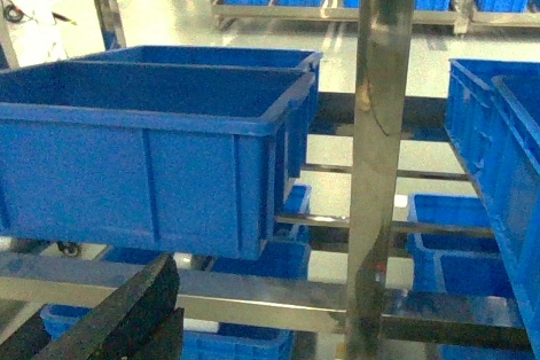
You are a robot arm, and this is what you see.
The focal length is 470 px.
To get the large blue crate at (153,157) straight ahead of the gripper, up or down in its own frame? In the gripper frame, pointing straight at the large blue crate at (153,157) requires the gripper to move down.
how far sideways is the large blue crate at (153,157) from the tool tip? Maybe 0.198 m to the left.
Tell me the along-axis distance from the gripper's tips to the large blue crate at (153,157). The large blue crate at (153,157) is 0.357 m ahead.
